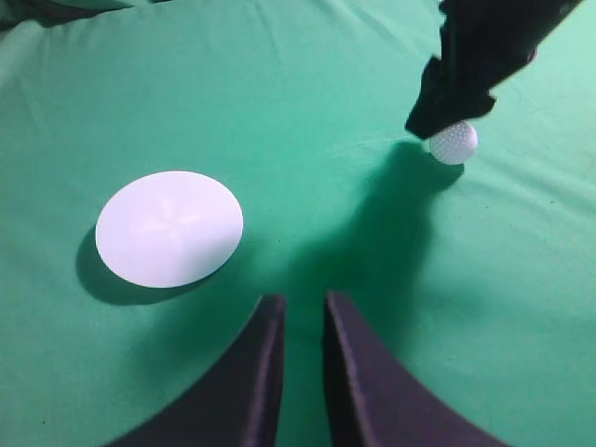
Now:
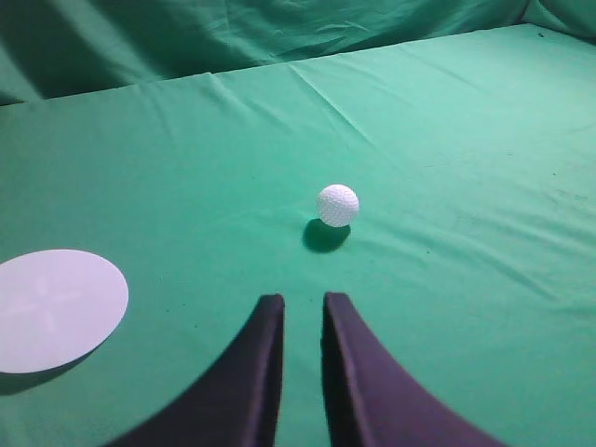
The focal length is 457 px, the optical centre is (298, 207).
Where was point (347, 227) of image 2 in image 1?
[461, 166]
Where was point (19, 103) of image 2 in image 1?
[128, 8]
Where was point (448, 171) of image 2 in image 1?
[585, 105]
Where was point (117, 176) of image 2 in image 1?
[225, 94]
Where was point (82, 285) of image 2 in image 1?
[200, 208]
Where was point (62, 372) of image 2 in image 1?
[187, 289]
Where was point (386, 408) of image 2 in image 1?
on the gripper
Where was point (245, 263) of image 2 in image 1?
[351, 198]
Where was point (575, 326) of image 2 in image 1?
out of view
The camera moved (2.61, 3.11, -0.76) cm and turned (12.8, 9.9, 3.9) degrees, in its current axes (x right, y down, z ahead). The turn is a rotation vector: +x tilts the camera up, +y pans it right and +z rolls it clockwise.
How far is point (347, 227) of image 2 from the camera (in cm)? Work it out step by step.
In image 1: (461, 166)
Lens distortion: small
Corrected for the turn = (461, 166) rotated by (-12.8, -9.9, -3.9) degrees = (377, 260)
Shift in y = 260 − 227 = 33 px
Pixels from centre = 260 − 207 = 53 px
Depth = (focal length × move down − pixels from centre × move ahead) ÷ shift = (457 × 3.11 − 53 × (-0.76)) ÷ 33 = (1421.27 − (-40.28)) ÷ 33 = 1461.55 ÷ 33 = 44.3 cm
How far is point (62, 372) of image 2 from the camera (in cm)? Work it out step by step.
In image 1: (187, 289)
Lens distortion: small
Corrected for the turn = (187, 289) rotated by (-12.8, -9.9, -3.9) degrees = (97, 421)
Shift in y = 421 − 372 = 49 px
Pixels from centre = 421 − 207 = 214 px
Depth = (focal length × move down − pixels from centre × move ahead) ÷ shift = (457 × 3.11 − 214 × (-0.76)) ÷ 49 = (1421.27 − (-162.64)) ÷ 49 = 1583.91 ÷ 49 = 32.3 cm
